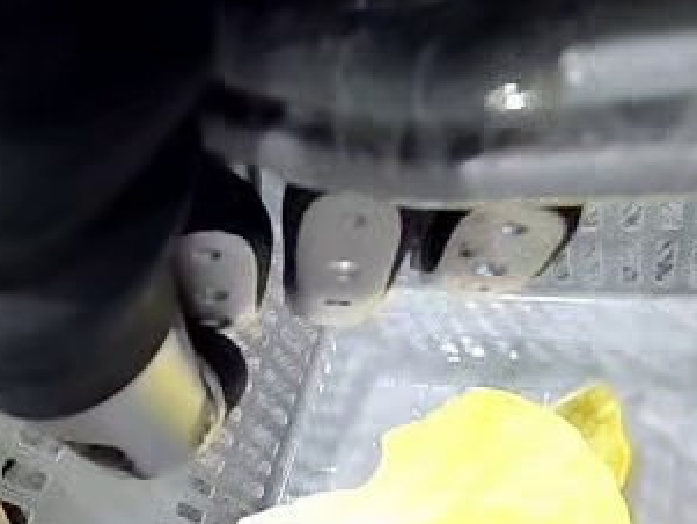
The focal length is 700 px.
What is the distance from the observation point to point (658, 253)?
31.7 centimetres

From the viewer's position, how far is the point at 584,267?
0.332 metres

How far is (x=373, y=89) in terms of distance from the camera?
0.222 feet

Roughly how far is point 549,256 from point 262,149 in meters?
0.049

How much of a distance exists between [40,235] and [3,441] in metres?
0.174

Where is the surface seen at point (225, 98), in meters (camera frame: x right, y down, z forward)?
(-0.012, -0.016, 0.070)

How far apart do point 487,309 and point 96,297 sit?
31.2cm

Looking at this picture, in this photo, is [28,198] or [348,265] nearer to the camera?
[28,198]

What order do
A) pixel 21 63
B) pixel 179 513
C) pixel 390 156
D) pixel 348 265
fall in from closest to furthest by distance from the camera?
pixel 21 63
pixel 390 156
pixel 348 265
pixel 179 513

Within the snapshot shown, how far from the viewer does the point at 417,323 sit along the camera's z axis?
0.369m

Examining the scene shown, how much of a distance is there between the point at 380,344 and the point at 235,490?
0.350ft

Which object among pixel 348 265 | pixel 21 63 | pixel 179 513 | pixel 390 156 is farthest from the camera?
pixel 179 513

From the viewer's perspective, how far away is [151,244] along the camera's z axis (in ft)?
0.220

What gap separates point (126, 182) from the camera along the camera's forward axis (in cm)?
6.0

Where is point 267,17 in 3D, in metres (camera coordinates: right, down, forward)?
(-0.008, -0.023, 0.068)

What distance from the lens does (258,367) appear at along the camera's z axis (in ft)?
1.083

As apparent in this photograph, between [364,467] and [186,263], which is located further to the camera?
[364,467]

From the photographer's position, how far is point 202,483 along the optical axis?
0.295 meters

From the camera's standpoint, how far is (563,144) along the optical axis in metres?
0.066

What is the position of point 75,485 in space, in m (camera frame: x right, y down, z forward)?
(-0.095, 0.078, 0.227)

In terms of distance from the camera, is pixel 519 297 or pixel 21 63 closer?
pixel 21 63
